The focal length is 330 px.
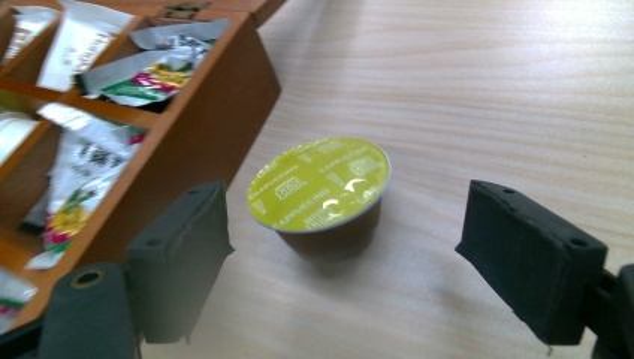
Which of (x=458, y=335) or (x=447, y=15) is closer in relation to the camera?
(x=458, y=335)

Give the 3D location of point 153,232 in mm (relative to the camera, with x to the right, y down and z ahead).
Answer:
(-35, 11, 69)

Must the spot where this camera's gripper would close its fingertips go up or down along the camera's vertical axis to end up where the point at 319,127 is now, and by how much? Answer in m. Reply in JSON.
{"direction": "up", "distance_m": 0.034}

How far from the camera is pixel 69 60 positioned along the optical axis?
18.1 cm

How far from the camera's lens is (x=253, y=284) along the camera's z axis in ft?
0.465

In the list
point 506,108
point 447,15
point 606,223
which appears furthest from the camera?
point 447,15

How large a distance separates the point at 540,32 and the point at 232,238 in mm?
195

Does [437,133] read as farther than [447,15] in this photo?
No

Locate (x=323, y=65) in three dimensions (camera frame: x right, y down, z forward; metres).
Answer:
(0.004, -0.069, 0.197)

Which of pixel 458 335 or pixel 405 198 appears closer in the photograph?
pixel 458 335

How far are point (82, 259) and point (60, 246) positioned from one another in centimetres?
1.4

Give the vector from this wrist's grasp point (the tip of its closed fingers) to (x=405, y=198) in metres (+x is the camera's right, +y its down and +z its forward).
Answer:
(0.031, 0.002, 0.034)

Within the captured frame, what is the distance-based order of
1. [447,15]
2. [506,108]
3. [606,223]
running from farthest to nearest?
[447,15]
[506,108]
[606,223]

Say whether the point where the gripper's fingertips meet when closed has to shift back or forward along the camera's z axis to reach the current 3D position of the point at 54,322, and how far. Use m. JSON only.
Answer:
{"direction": "back", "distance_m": 0.061}

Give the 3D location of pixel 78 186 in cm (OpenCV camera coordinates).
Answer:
(-10.0, 0.3, 13.6)

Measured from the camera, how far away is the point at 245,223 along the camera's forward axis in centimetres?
15.7

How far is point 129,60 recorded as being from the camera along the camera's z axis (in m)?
0.167

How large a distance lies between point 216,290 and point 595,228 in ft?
0.513

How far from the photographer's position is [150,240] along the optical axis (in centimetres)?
6.6

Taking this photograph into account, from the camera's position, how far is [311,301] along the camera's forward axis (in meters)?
0.133

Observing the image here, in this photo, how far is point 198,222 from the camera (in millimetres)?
76

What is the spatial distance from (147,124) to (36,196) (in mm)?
67

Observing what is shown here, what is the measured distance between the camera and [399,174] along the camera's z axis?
0.152 metres

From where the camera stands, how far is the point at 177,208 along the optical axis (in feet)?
0.260

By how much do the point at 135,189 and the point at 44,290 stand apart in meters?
0.040

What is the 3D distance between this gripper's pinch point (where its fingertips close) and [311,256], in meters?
0.029

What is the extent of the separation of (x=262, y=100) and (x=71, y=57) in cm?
11.2
